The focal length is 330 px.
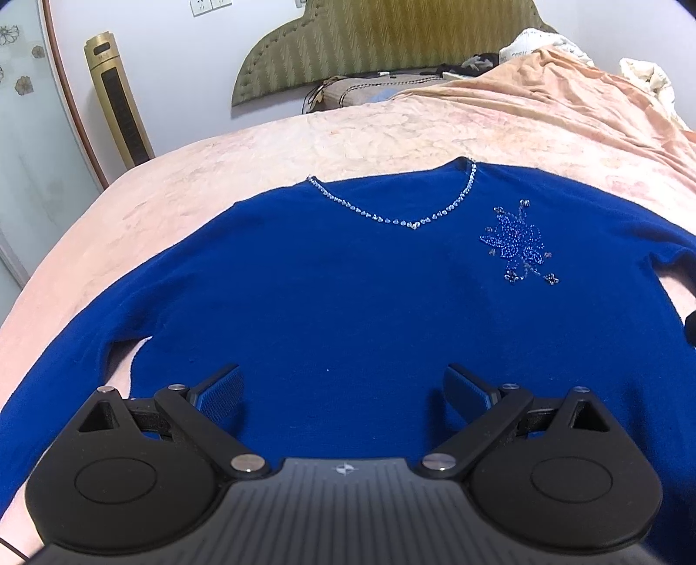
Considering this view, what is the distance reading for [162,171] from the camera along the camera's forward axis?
0.53 m

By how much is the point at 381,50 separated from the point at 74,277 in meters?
1.49

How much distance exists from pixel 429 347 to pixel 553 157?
0.34 meters

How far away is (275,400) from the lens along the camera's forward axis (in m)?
0.16

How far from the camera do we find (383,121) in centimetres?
50.8

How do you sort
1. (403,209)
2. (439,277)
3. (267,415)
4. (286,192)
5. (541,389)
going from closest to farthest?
(541,389)
(267,415)
(439,277)
(403,209)
(286,192)

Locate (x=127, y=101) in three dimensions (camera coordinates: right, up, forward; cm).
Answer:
(-82.7, 70.5, 89.4)

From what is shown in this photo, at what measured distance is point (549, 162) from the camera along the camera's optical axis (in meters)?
0.32

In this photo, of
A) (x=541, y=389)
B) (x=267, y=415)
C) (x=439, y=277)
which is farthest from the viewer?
(x=439, y=277)

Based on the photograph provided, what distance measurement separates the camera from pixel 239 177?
16.13 inches

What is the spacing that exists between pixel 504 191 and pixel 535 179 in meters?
0.05

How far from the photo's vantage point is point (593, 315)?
0.490 feet

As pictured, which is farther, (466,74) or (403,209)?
(466,74)

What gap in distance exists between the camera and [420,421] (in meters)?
0.14

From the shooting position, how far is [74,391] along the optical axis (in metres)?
0.18

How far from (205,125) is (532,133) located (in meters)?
1.35

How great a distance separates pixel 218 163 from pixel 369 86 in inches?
30.30

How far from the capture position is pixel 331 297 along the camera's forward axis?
198 millimetres

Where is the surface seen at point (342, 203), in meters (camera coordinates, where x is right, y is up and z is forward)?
(-0.001, 0.072, 0.278)

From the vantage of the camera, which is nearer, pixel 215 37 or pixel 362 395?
pixel 362 395

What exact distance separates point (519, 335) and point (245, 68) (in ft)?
4.78

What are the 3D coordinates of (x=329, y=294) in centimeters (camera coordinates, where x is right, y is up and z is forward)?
(-0.8, -0.6, 20.0)

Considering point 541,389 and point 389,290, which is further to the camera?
point 389,290
